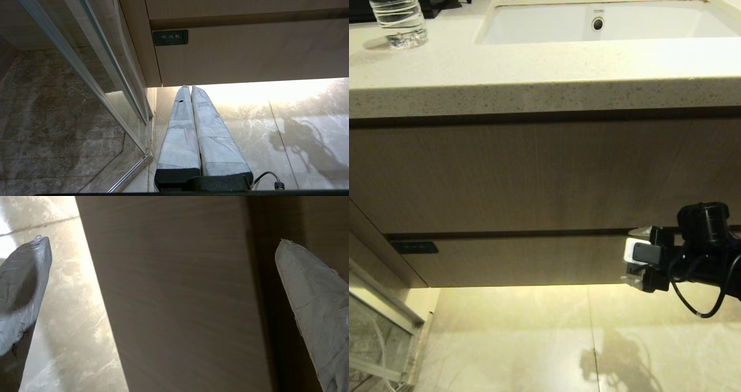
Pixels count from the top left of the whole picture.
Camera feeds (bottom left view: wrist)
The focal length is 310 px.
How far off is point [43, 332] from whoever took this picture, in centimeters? 54.7 cm
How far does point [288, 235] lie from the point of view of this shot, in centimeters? 14.5 cm
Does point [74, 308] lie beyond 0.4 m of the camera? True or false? true
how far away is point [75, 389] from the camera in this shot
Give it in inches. 23.4 in
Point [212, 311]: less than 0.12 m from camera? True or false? false
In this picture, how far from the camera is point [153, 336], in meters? 0.298 m
